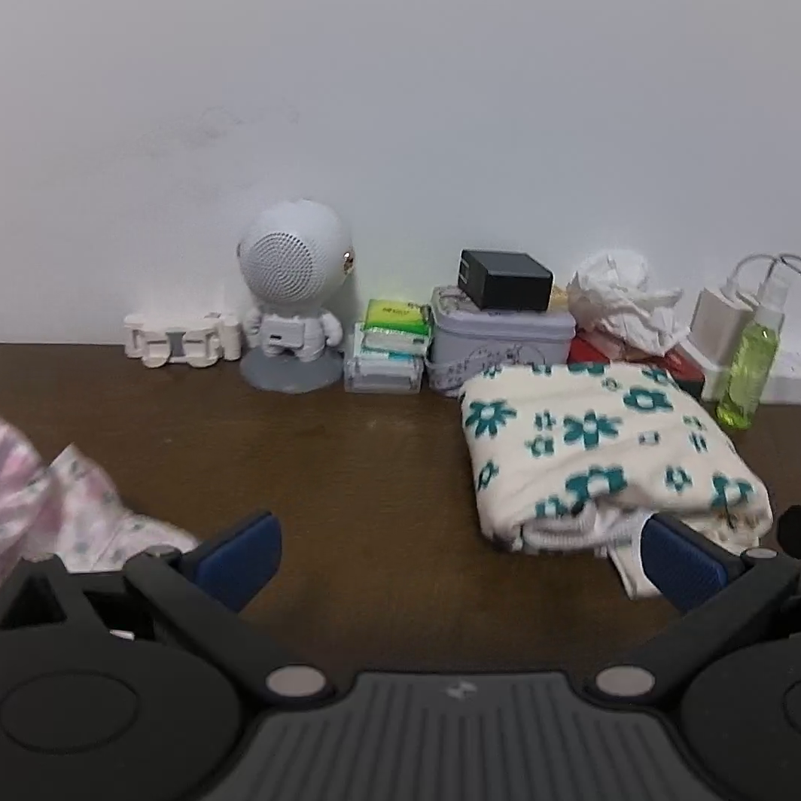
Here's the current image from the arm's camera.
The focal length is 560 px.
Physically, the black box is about 7.2 centimeters in length.
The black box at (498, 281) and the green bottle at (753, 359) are 21.1 centimeters apart.
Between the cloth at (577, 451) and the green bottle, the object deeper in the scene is the green bottle.
